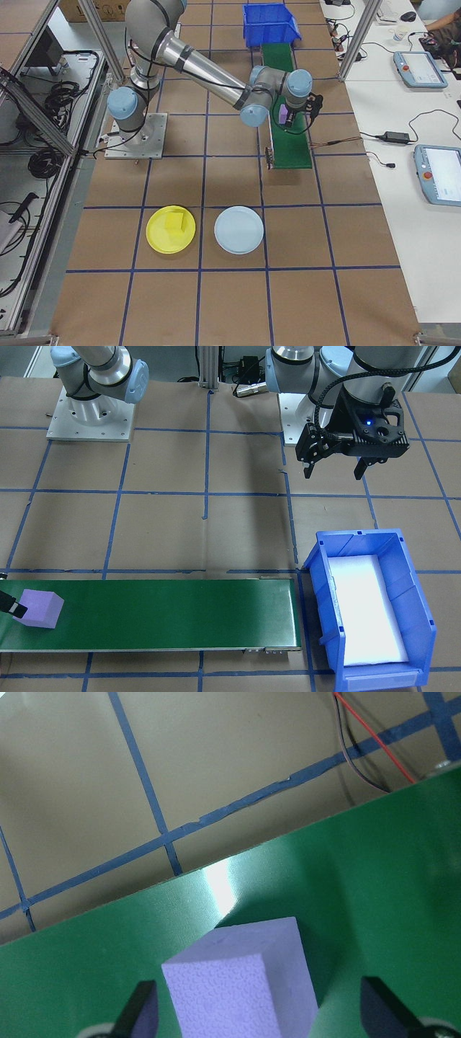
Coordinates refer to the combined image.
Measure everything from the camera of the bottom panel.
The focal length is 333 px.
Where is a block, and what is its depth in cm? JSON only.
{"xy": [242, 988], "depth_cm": 16.2}
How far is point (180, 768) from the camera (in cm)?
31.3
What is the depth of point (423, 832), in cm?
17.5
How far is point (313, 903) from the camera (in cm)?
20.4
